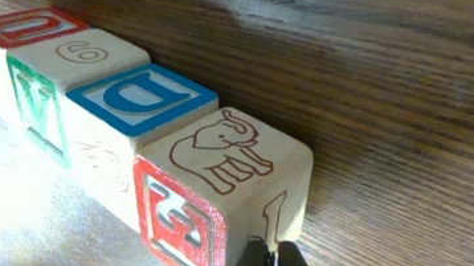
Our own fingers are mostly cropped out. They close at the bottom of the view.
> In a straight line, how far is the red-lettered pale wooden cube at (224,172) from the fingertips?
2.3 cm
> Gripper-to-blue-lettered cube at (138,105) alignment offset, please.
left 3.2 cm, up 2.6 cm
> Forward distance along the approach axis, fingertips to the blue-lettered cube at (138,105)?
2.5 cm
